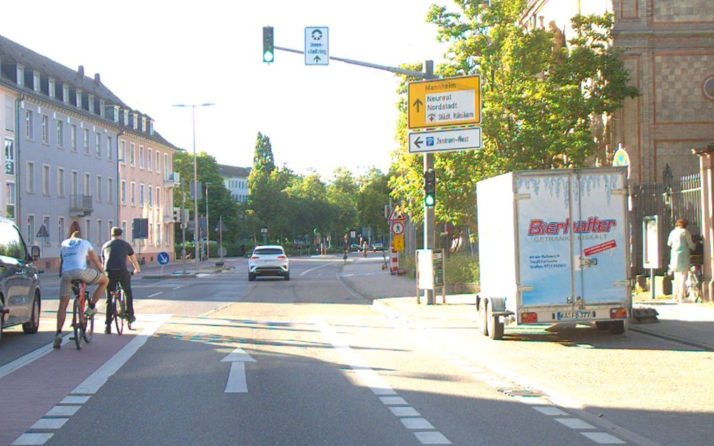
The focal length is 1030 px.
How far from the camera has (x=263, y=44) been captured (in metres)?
24.3

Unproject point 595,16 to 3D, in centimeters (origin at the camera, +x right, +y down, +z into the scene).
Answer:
(678, -559, 2952)

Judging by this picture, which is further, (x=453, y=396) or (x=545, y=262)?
(x=545, y=262)

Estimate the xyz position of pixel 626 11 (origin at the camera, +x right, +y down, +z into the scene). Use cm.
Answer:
(707, -530, 2724)

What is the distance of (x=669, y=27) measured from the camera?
89.6 feet

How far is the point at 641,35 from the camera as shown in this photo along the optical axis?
2708 centimetres

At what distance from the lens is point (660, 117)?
27.3m

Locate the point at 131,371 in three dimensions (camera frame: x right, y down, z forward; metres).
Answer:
(-2.86, 1.79, 12.92)

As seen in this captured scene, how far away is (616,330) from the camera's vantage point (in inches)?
627

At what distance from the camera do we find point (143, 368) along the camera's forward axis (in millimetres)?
13194

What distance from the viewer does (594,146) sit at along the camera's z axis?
2542 centimetres

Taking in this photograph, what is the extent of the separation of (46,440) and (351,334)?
34.6 feet

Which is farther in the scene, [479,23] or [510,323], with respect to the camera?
[479,23]

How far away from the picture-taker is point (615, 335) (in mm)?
16814

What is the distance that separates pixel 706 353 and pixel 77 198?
226ft

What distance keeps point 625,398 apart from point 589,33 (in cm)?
1768

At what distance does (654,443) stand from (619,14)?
20.4 metres

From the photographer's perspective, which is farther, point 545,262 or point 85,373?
point 545,262

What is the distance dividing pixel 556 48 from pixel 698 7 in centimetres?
647

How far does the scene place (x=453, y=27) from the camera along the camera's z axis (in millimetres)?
28232

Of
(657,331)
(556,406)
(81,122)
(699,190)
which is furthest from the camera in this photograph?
(81,122)

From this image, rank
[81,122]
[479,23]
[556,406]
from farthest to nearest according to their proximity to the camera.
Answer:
[81,122] → [479,23] → [556,406]

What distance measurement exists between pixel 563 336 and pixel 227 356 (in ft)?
18.6
